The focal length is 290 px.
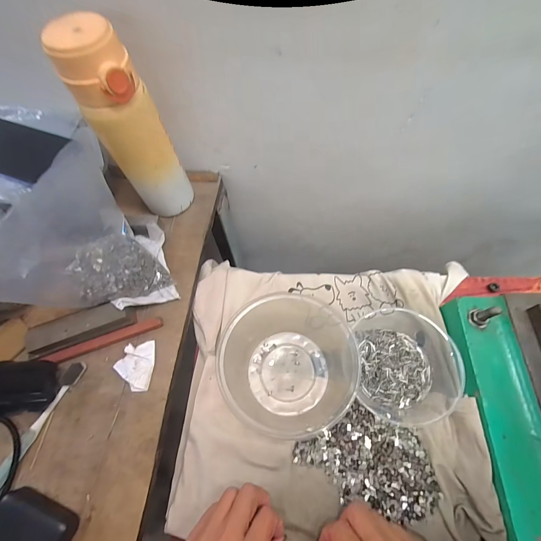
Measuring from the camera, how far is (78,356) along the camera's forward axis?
1.147ft

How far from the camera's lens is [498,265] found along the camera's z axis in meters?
0.614

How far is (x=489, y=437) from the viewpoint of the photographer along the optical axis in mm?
287

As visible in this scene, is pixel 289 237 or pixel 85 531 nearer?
pixel 85 531

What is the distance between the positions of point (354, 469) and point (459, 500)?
0.102 meters

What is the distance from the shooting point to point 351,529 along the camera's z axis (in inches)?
10.29

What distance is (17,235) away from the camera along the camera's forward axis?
239mm

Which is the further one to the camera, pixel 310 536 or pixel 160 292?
pixel 160 292

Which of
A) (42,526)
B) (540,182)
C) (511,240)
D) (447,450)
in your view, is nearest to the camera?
(42,526)

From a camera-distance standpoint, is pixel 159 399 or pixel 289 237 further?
pixel 289 237

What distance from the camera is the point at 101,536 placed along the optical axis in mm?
283

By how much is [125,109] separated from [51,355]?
0.280m

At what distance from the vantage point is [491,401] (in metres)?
0.297

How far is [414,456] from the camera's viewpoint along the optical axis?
31.0 cm

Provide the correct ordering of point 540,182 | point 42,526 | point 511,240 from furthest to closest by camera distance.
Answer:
point 511,240 > point 540,182 > point 42,526

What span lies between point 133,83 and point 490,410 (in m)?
0.468

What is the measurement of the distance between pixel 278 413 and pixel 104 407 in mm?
194

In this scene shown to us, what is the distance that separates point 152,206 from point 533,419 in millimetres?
492

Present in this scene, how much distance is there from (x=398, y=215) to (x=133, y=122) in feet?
1.445

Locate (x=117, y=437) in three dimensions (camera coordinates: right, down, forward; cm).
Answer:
(-16.4, 17.8, 31.9)

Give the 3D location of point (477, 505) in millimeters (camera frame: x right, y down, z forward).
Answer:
(194, 220, 277)

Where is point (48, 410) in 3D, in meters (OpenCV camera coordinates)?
(-0.241, 0.153, 0.326)

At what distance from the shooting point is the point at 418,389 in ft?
1.109
